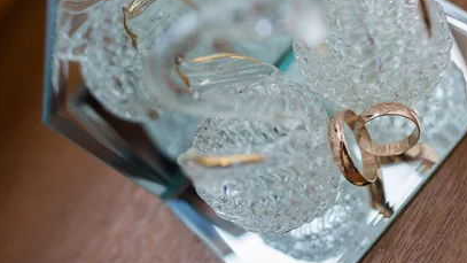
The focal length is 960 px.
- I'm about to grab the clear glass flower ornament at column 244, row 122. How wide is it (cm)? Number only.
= 3.6
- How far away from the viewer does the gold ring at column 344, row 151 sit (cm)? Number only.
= 24.3
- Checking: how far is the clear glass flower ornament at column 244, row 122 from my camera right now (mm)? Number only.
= 242
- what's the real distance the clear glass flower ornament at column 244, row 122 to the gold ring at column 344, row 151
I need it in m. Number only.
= 0.026
